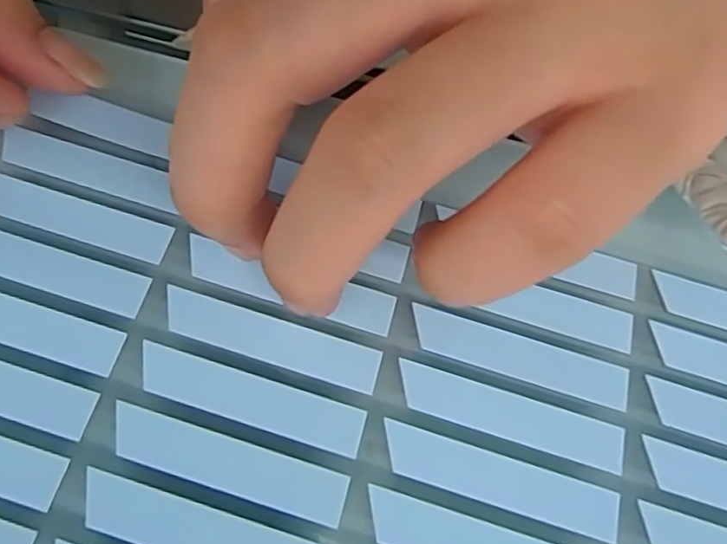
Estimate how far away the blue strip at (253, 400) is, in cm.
12.3
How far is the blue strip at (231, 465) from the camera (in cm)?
11.7
